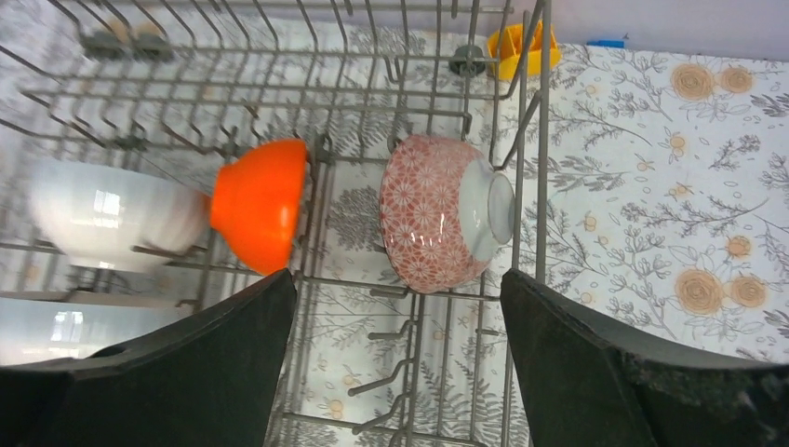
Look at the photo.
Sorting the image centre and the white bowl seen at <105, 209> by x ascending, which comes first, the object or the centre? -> The object.
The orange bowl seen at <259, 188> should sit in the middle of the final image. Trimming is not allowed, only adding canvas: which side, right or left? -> Left.
